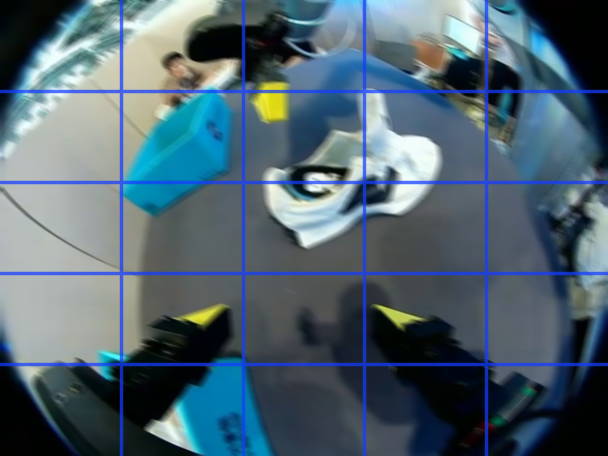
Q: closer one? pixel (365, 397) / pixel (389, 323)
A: Pixel (389, 323) is the nearer one.
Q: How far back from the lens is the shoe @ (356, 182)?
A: It's about 22.1 cm away.
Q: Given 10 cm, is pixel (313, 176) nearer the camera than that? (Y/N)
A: N.
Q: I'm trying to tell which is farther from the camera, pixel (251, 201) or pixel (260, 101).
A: Pixel (251, 201), by depth.
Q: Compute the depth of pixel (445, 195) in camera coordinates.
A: I'd say 26.9 cm.
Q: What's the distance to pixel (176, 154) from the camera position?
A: Roughly 35.9 cm.
